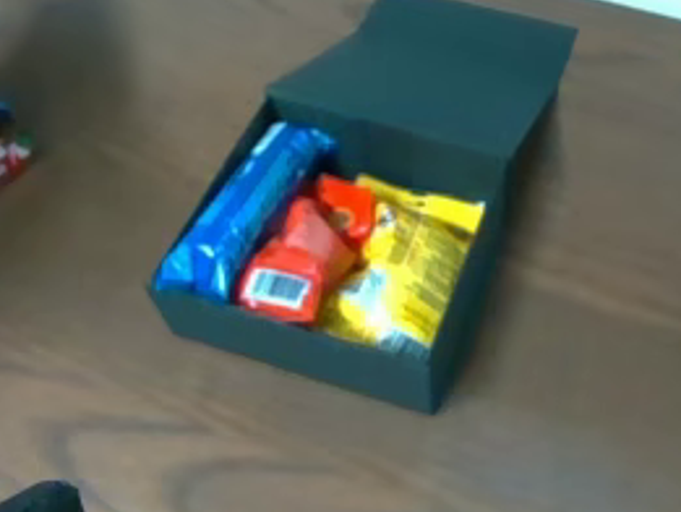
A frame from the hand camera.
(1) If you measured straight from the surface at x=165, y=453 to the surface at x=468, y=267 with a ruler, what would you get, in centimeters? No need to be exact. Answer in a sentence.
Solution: In the real scene, the surface at x=165, y=453 and the surface at x=468, y=267 are separated by 24 centimeters, point to point.
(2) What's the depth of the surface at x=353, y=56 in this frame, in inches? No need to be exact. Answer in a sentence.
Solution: Measured from the camera, the surface at x=353, y=56 is 28 inches away.
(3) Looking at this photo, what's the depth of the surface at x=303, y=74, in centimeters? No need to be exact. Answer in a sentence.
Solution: Looking through the camera, the surface at x=303, y=74 is about 69 centimeters away.
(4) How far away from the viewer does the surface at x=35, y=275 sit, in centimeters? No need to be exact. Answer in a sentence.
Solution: The surface at x=35, y=275 lies at roughly 69 centimeters from the camera.
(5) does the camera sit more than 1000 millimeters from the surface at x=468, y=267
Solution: No.
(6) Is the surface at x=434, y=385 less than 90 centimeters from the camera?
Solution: Yes.
